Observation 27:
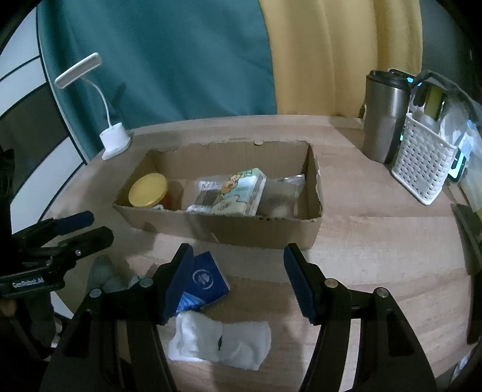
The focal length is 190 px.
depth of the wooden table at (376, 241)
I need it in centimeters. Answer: 17.9
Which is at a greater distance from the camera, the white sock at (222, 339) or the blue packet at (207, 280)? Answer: blue packet
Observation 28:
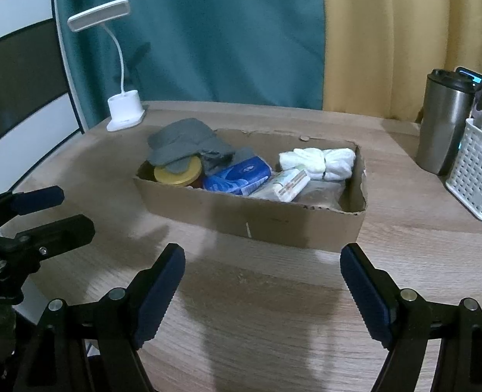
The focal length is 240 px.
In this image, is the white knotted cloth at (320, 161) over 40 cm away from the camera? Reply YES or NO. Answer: NO
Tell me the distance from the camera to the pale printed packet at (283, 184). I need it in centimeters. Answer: 22.3
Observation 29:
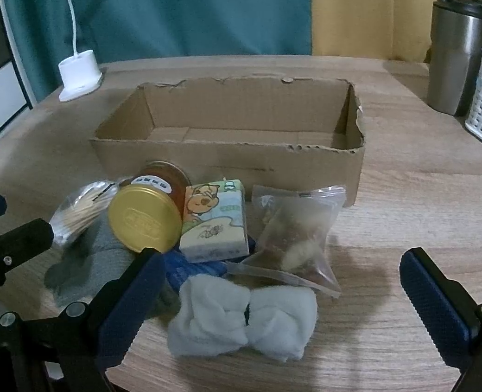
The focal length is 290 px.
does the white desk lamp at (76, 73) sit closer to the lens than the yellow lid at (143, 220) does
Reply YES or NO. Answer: NO
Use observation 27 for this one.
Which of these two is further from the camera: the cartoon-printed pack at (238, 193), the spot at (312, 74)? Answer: spot at (312, 74)
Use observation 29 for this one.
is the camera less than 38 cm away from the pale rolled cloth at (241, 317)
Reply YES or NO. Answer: YES
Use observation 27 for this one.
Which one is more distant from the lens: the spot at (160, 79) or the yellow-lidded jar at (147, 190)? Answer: spot at (160, 79)
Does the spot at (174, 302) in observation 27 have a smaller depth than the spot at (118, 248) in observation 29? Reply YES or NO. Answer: YES
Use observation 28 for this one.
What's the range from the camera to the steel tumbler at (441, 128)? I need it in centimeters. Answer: 25.2
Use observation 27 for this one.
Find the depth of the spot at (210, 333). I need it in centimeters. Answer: 12.4
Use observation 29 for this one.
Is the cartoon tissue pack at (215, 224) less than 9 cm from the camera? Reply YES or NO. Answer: NO
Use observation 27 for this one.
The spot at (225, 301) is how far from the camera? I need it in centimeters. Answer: 17.1
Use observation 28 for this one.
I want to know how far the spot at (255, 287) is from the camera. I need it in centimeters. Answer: 21.9
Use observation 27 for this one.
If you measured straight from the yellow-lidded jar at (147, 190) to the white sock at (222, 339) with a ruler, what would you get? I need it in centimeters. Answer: 18.6
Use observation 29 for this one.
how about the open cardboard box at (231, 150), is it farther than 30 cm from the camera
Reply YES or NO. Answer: NO
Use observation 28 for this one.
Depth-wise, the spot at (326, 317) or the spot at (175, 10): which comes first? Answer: spot at (326, 317)
